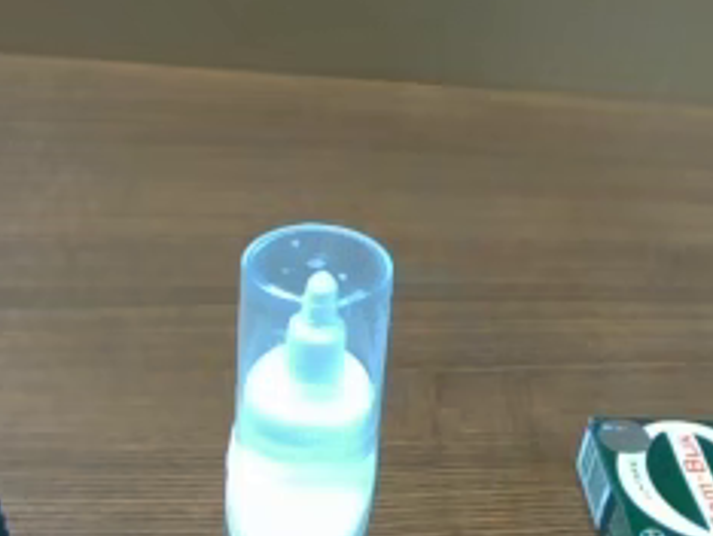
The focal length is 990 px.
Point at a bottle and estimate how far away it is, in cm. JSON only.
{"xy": [297, 525], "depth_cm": 18.0}
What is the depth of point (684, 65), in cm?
65.7
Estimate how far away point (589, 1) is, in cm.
62.3
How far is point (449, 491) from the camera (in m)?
0.336
